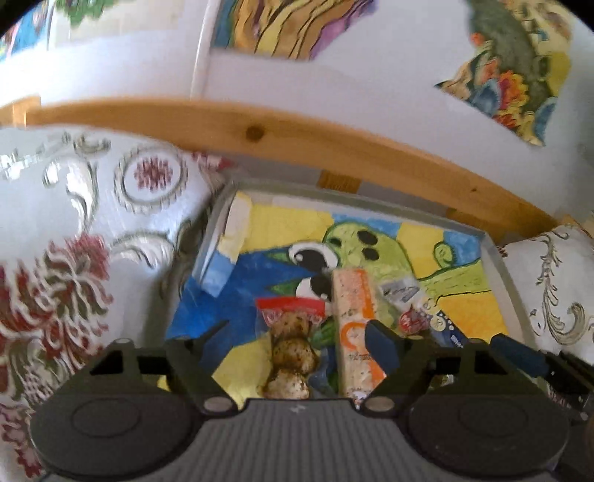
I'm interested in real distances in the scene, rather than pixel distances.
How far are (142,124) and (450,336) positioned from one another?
0.40 metres

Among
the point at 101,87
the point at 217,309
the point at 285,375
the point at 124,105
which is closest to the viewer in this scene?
the point at 285,375

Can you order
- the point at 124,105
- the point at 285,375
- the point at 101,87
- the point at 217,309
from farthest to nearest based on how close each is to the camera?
the point at 101,87, the point at 124,105, the point at 217,309, the point at 285,375

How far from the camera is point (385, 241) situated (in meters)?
0.31

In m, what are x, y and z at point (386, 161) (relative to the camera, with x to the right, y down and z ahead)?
(0.099, -0.109, 0.290)

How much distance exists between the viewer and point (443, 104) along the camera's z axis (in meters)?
0.30

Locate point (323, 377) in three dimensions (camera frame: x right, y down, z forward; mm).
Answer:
(17, 86, 184)

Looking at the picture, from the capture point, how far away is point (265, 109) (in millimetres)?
263

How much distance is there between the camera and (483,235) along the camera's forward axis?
1.077 feet

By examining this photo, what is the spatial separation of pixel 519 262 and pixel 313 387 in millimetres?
320

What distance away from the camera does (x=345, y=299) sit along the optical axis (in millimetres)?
219

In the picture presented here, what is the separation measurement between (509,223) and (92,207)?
0.51 metres

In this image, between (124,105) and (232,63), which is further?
(232,63)

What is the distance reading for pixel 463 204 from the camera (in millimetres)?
317

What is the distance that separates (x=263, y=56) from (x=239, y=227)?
0.703 feet

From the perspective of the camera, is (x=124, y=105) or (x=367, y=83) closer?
(x=124, y=105)

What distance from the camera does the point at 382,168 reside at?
0.968ft

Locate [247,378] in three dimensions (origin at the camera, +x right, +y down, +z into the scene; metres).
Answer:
(-0.037, 0.085, 0.177)

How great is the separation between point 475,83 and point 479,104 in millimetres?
33

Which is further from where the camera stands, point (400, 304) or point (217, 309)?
point (400, 304)

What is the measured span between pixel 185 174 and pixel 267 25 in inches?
8.31

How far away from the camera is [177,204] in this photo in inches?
8.57

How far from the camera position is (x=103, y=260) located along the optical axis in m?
0.16
